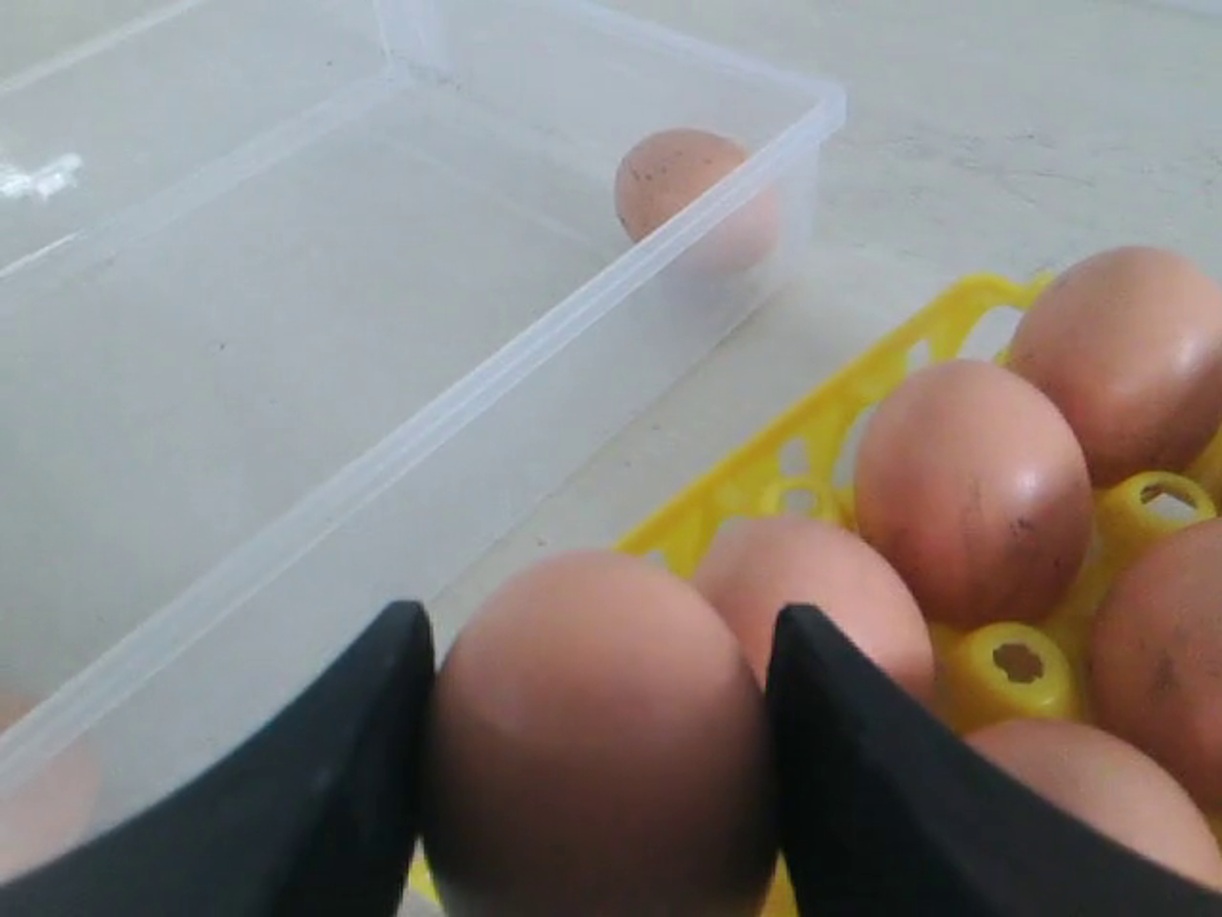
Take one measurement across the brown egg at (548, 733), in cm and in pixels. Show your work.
True span ≈ 3.6 cm
Edge pixels: (428, 733), (768, 733)
Span in pixels = 768 − 428 = 340 px
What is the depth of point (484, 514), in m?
0.238
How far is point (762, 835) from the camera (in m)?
0.096
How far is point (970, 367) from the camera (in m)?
0.175
